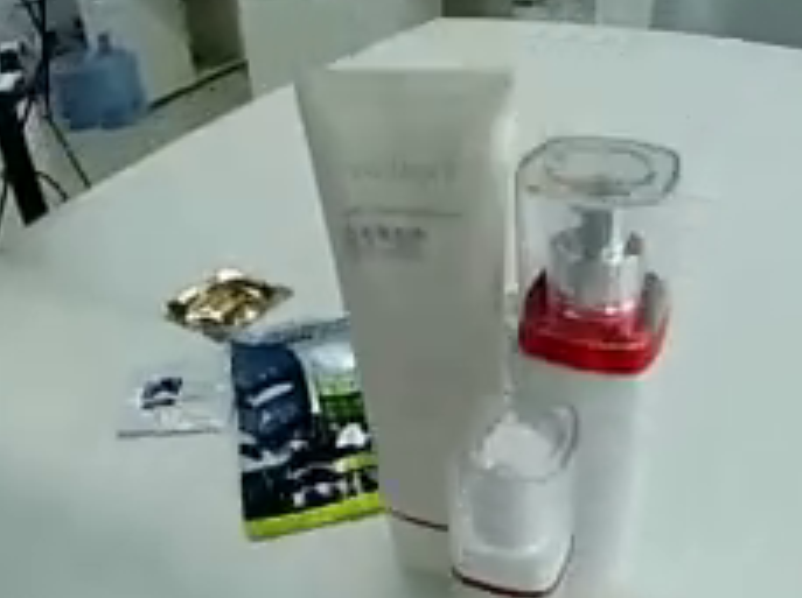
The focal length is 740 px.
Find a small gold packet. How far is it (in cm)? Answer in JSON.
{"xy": [222, 302], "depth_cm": 46.1}
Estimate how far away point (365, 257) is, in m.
0.20
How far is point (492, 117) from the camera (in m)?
0.17
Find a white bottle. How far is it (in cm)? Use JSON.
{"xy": [513, 477], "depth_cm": 15.6}
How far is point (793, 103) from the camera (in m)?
0.70
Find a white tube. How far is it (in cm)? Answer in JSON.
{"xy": [411, 145], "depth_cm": 18.4}
